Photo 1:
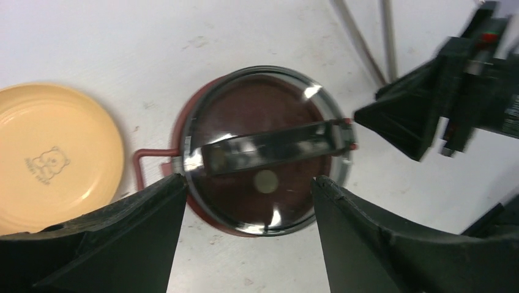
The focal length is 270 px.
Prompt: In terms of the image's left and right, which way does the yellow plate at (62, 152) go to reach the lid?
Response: right

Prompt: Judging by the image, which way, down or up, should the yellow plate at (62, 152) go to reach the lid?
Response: up

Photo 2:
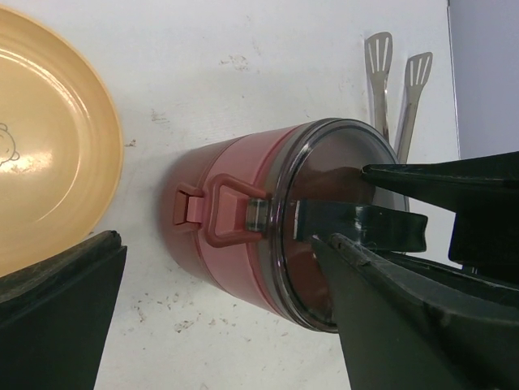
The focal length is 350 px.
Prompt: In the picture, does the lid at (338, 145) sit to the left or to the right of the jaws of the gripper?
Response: right

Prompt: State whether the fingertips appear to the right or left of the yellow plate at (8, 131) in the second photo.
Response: right

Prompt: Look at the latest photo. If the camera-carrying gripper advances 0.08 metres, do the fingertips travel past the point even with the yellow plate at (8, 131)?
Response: no

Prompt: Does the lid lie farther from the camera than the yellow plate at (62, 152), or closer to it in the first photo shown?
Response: closer

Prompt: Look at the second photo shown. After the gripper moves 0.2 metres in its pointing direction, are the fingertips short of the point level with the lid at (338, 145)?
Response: no

